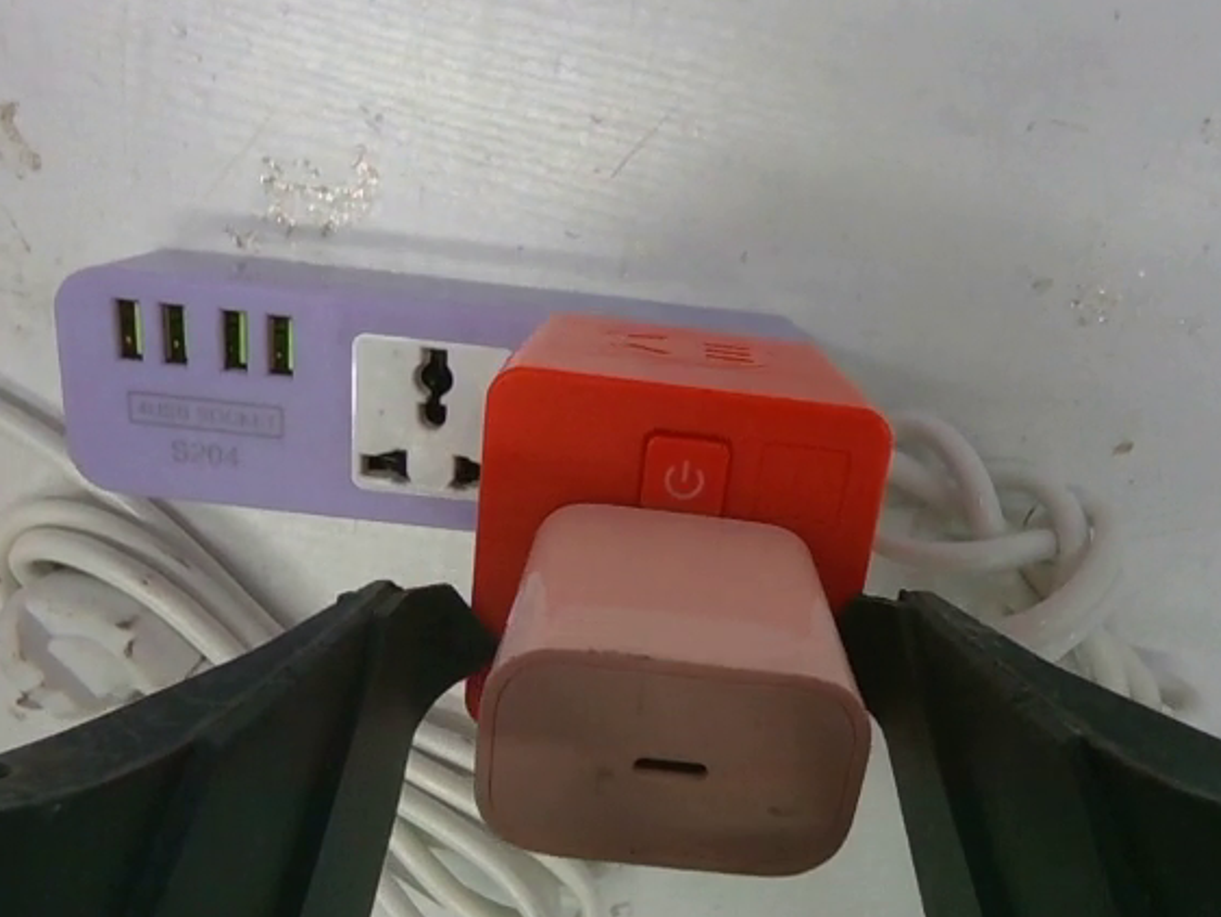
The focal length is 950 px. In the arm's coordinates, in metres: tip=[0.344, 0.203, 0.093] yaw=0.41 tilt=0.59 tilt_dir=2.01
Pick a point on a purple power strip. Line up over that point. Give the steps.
Purple power strip: pixel (187, 429)
Going straight down, the gripper lands at: (645, 598)
Gap right in the picture: about -0.099 m
Gap up in the picture: about 0.015 m
Picture right, in the arm's axes = (cos(yaw), sin(yaw)) = (cos(0.41), sin(0.41)) = (0.917, 0.399)
Picture up, in the arm's axes = (-sin(yaw), cos(yaw)) = (-0.399, 0.917)
Move = gap right * picture right + gap up * picture up = -0.099 * (0.917, 0.399) + 0.015 * (-0.399, 0.917) = (-0.097, -0.026) m
New position = tip + move = (0.344, 0.203) + (-0.097, -0.026) = (0.247, 0.177) m
Distance to move = sqrt((-0.097)^2 + (-0.026)^2) = 0.100 m
Lined up before moving (within 0.02 m)? 0.100 >= 0.02, so no
